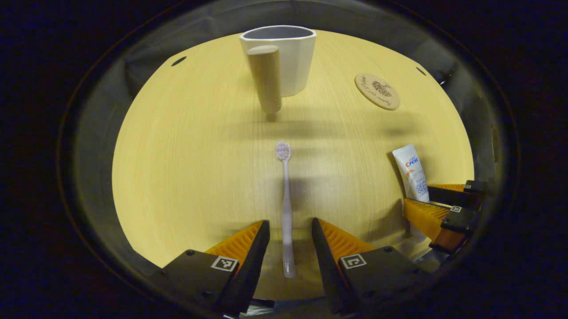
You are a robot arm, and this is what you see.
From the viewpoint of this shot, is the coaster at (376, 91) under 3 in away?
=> Nope
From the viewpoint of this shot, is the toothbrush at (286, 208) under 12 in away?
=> Yep
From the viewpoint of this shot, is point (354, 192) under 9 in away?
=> Yep
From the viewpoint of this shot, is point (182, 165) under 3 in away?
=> Nope
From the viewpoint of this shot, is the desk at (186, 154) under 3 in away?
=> Nope
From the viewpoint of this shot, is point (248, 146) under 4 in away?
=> Nope
